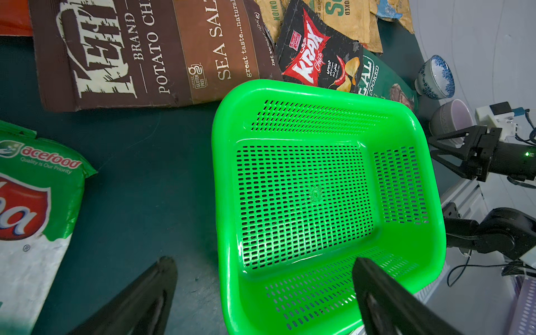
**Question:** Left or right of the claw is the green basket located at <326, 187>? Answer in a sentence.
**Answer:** To reach the green basket located at <326, 187>, the hand has to go right.

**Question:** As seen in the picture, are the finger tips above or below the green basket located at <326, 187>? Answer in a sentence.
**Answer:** In the picture, the finger tips are below the green basket located at <326, 187>.

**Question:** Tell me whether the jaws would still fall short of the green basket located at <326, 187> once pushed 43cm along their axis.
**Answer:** No.

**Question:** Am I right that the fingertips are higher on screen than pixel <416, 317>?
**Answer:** Yes.

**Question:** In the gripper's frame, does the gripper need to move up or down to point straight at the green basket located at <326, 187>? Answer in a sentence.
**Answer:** To aim directly at the green basket located at <326, 187>, the end effector must shift, in its own frame, down.

